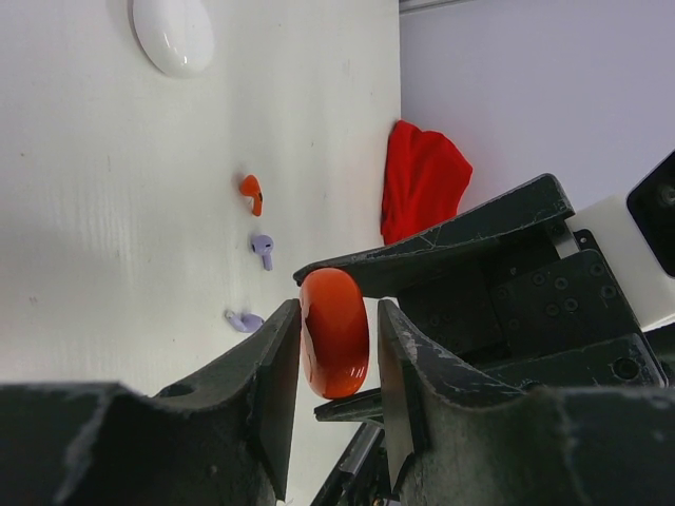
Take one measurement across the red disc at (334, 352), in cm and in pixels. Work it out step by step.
Actual size ≈ 4.5 cm
Edges: (334, 269), (334, 399)
Size in the image = 399 - 269 = 130 px
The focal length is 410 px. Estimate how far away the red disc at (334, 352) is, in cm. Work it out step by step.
Depth = focal length * actual size / size in the image = 410 * 4.5 / 130 = 14.2 cm
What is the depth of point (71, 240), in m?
0.178
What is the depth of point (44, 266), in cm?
16.8
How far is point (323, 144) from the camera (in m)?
0.432
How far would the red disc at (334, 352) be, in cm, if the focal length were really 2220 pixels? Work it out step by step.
Depth = focal length * actual size / size in the image = 2220 * 4.5 / 130 = 76.8 cm
